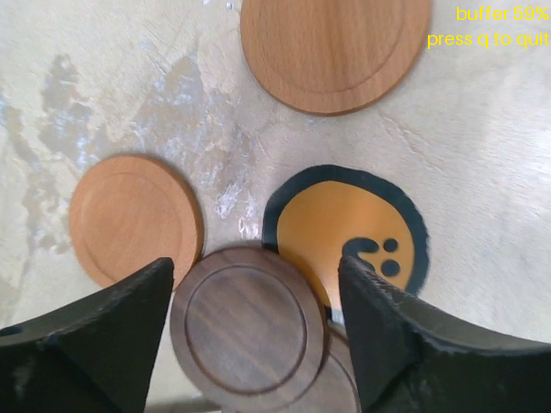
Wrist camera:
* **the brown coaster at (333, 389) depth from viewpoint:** 20.0 cm.
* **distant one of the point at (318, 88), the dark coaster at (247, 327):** The dark coaster at (247, 327).
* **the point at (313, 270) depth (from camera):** 19.2 cm.
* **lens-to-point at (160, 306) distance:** 13.1 cm.
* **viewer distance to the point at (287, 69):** 17.7 cm.
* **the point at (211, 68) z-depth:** 19.2 cm.
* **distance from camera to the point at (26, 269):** 24.3 cm.
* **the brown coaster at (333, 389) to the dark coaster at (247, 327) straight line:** 6.1 cm.
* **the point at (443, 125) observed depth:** 16.8 cm.
